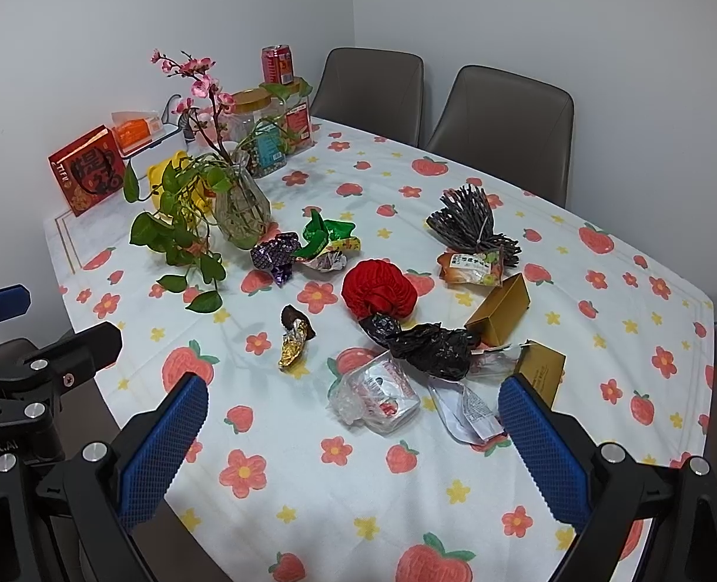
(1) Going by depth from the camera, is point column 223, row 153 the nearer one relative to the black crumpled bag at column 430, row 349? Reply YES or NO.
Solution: NO
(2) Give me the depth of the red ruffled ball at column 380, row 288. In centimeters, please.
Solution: Roughly 42.1 centimeters.
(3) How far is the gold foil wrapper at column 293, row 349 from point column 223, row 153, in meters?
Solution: Best guess: 0.320 meters.
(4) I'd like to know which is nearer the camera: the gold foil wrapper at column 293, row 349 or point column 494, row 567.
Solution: The closer one is point column 494, row 567.
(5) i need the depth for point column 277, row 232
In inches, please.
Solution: Around 23.8 inches.
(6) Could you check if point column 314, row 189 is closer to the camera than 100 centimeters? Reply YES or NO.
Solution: YES
